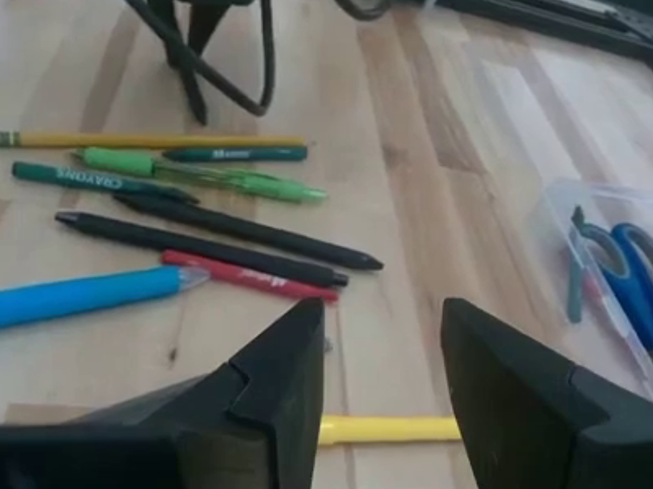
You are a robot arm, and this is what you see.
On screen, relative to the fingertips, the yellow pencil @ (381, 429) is lower.
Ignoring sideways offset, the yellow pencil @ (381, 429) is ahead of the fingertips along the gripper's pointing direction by 3 inches.
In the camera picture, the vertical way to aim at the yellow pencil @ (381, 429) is down.
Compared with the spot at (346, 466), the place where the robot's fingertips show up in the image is higher.
